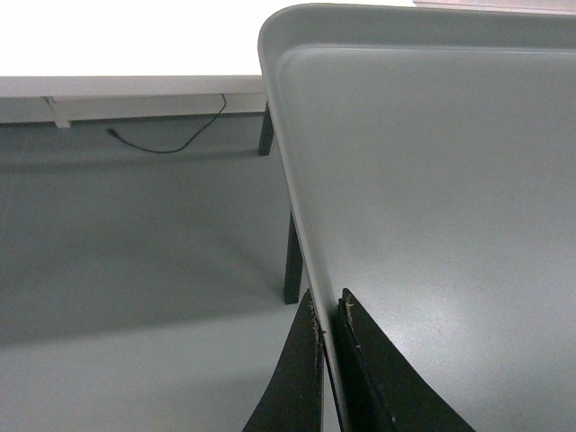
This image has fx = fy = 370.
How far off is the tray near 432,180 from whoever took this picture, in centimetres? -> around 13.4 cm
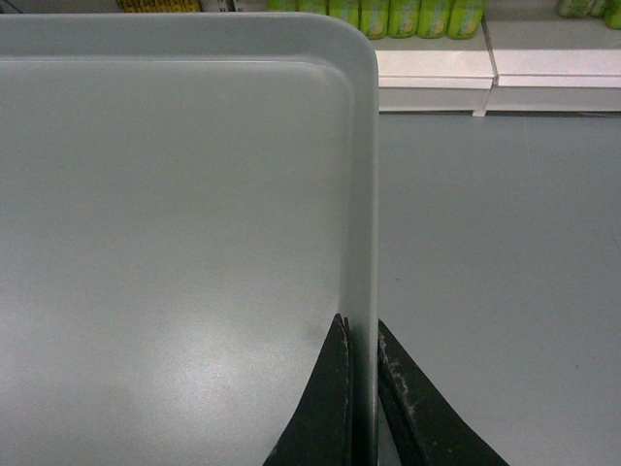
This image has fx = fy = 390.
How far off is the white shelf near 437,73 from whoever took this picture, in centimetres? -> around 118.3 cm
